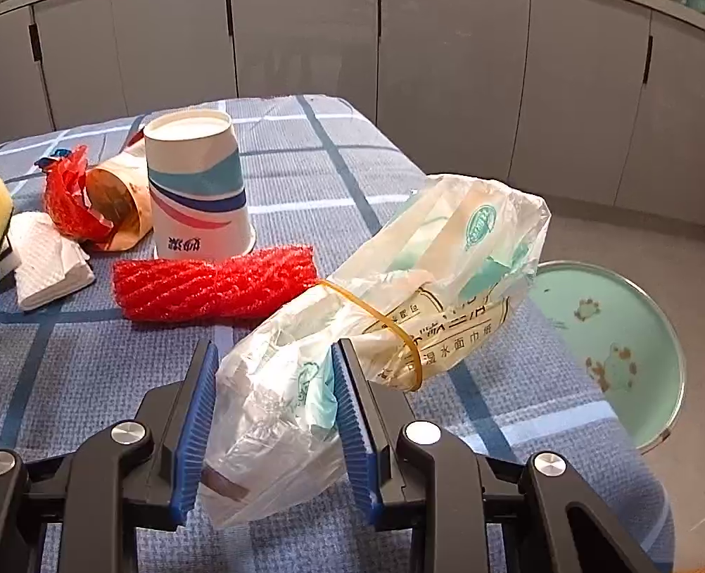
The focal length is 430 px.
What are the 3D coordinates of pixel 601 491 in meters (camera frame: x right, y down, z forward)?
(0.111, 0.089, 0.150)

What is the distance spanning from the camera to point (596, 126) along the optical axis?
1.100m

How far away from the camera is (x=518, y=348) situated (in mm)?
211

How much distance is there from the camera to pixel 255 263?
0.212 meters

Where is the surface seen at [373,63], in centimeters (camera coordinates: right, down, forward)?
(7.8, -61.1, 109.3)

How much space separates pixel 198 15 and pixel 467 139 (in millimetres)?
878

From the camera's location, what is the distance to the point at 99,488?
57 mm

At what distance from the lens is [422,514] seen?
69 mm

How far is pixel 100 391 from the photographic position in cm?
17.3

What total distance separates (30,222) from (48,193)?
0.035 m

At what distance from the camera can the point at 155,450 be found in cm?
7.3

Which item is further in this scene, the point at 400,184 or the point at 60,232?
the point at 400,184

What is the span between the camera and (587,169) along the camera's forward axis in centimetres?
118.9

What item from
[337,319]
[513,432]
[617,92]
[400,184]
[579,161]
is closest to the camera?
[337,319]

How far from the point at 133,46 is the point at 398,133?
0.893m

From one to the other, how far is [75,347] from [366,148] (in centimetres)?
31.4

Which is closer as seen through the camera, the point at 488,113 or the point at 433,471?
the point at 433,471
